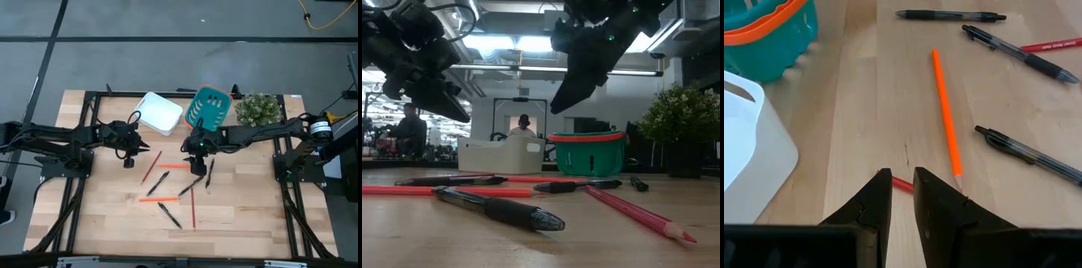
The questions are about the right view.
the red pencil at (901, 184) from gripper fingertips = 10cm.
